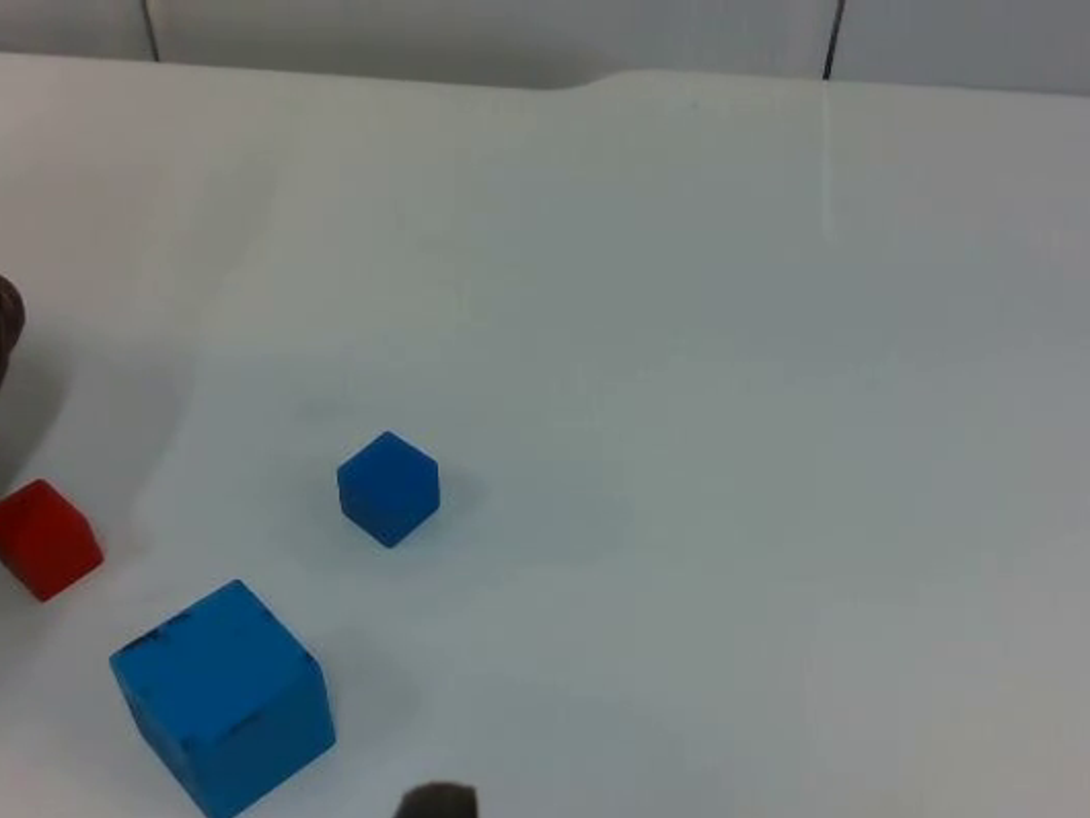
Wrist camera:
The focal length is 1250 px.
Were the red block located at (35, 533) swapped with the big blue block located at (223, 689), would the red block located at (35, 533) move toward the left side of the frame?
No
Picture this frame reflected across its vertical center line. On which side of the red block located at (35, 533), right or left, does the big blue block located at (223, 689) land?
Left
